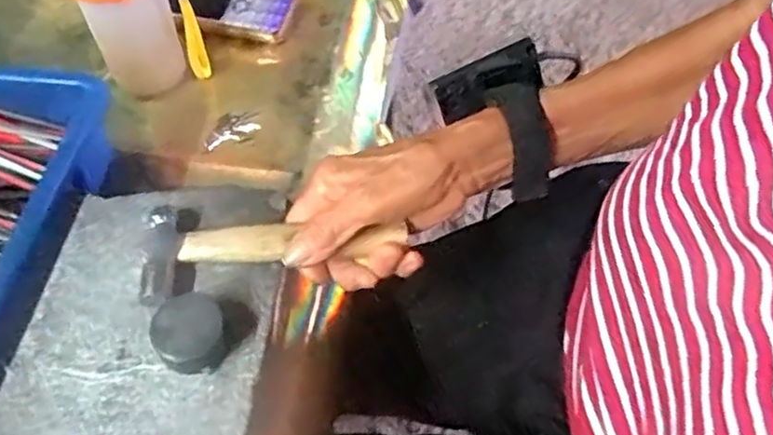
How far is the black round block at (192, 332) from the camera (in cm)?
35.8
